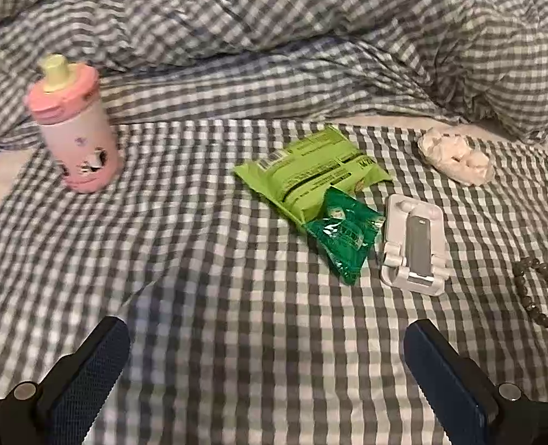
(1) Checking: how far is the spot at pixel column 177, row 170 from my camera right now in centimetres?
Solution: about 37.4 cm
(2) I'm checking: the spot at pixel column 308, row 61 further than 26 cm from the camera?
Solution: yes
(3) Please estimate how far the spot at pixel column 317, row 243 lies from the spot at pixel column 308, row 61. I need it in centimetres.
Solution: about 24.1 cm
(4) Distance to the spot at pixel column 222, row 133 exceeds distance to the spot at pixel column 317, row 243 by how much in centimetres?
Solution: about 10.5 cm
